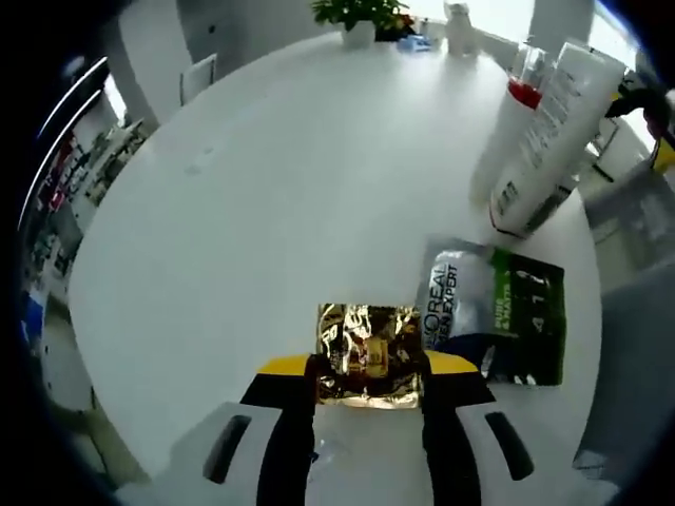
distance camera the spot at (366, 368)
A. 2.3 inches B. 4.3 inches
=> B. 4.3 inches
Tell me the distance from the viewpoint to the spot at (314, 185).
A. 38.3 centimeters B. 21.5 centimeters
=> B. 21.5 centimeters
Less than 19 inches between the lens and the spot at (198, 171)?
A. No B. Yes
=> B. Yes
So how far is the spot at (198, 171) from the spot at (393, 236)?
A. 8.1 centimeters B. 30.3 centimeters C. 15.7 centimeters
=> B. 30.3 centimeters
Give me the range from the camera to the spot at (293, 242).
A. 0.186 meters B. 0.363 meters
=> A. 0.186 meters
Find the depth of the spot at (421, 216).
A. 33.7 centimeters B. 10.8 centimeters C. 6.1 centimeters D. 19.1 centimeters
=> D. 19.1 centimeters
